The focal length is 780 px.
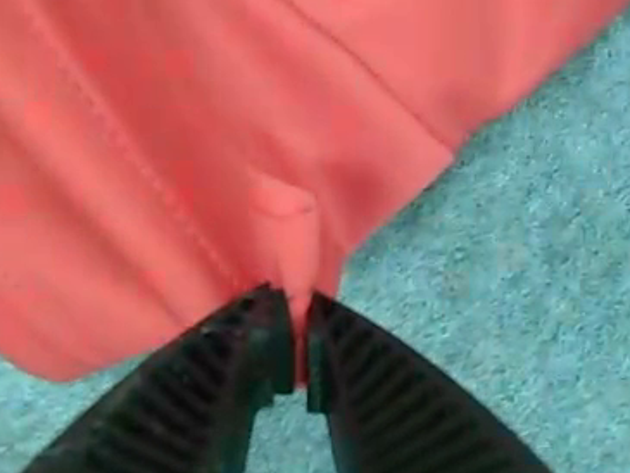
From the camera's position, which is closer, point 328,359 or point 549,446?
point 328,359

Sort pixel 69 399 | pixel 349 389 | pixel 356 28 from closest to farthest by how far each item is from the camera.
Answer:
pixel 349 389, pixel 356 28, pixel 69 399

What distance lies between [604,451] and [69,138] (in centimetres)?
16.8

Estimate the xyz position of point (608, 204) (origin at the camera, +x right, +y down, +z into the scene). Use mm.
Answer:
(75, -8, 198)

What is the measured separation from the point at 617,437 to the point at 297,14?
0.152 meters

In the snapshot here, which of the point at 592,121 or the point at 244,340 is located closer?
the point at 244,340

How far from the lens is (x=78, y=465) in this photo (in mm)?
93

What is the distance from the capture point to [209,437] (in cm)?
9.9

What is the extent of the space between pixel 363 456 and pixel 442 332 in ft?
0.346

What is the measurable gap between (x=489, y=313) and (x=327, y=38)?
87 millimetres

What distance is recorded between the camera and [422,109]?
6.30 inches

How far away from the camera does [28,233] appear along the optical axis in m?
0.158

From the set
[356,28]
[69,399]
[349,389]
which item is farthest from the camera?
[69,399]

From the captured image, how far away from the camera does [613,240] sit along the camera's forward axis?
0.661ft

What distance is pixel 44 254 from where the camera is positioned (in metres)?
0.159

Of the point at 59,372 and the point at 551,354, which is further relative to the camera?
the point at 551,354

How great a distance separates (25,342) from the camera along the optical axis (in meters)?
0.165

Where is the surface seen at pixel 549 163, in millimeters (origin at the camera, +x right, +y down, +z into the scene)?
(58, -18, 191)

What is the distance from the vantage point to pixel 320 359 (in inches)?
4.77

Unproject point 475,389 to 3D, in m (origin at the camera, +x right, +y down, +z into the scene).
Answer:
(0.042, 0.040, 0.207)

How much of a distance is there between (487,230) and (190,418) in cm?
11.1

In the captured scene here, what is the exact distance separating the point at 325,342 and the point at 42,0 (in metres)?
0.085

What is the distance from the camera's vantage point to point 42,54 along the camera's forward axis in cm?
14.9
